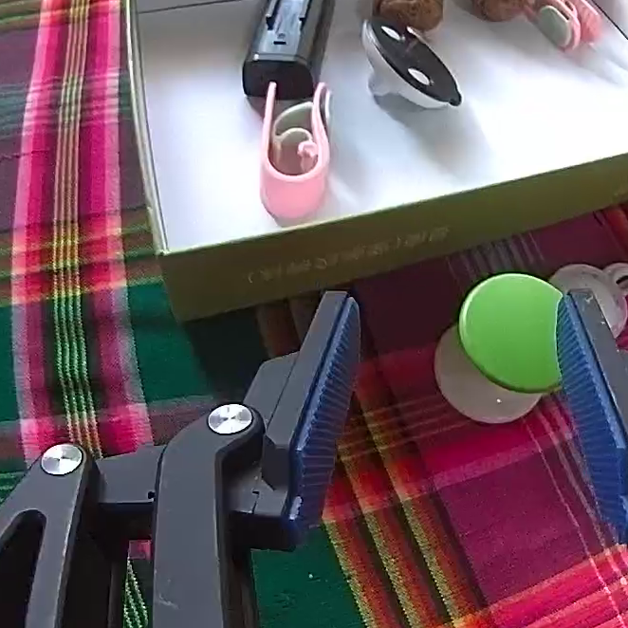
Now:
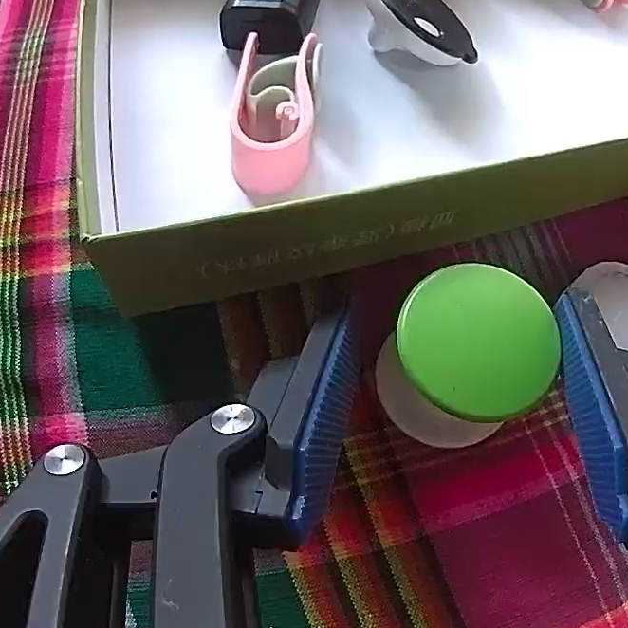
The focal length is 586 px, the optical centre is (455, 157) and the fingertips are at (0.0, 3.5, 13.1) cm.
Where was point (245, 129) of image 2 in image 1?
[273, 164]
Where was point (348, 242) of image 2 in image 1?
[364, 253]
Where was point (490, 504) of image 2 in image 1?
[489, 463]
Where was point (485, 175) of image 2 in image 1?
[470, 197]
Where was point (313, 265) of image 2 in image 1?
[337, 273]
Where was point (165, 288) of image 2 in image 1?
[218, 295]
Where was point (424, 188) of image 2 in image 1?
[420, 209]
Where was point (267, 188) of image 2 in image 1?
[292, 212]
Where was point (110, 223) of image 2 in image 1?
[162, 244]
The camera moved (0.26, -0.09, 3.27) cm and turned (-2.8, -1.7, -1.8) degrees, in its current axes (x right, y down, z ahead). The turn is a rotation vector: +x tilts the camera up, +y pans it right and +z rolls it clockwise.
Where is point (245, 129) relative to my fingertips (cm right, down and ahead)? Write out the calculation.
Match in image 1: (273, 164)
Lens distortion: small
With the camera's turn undone = (273, 164) rotated by (2.8, 1.7, 1.8) degrees = (292, 130)
Shift in x = 292 - 245 = 47 px
Pixels from centre = 292 - 455 = -163 px
Depth = (focal length * move right - pixels from centre * move ahead) / shift = (586 * 0.26 - (-163) * 3.27) / 47 = (152.36 - (-533.01)) / 47 = 685.37 / 47 = 14.6 cm
Right of the camera ≈ -5.5 cm
Down from the camera ≈ -0.7 cm
Offset = (right, down, depth) - fingertips = (-5.5, -0.7, 14.6) - (0.0, 3.5, 13.1) = (-5.5, -4.2, 1.5) cm
Is that point where the fingertips would close? no
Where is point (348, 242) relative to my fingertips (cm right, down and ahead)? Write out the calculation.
Match in image 1: (364, 253)
Lens distortion: small
With the camera's turn undone = (364, 253) rotated by (2.8, 1.7, 1.8) degrees = (380, 221)
Shift in x = 380 - 348 = 32 px
Pixels from centre = 380 - 455 = -75 px
Depth = (focal length * move right - pixels from centre * move ahead) / shift = (586 * 0.26 - (-75) * 3.27) / 32 = (152.36 - (-245.25)) / 32 = 397.61 / 32 = 12.4 cm
Right of the camera = (x - centre x) * depth / focal length = (348 - 455) * 12.4 / 586 = -2.3 cm
Down from the camera = (y - centre y) * depth / focal length = (242 - 157) * 12.4 / 586 = 1.8 cm
Offset = (right, down, depth) - fingertips = (-2.3, 1.8, 12.4) - (0.0, 3.5, 13.1) = (-2.3, -1.7, -0.7) cm
Is that point where the fingertips would close? maybe
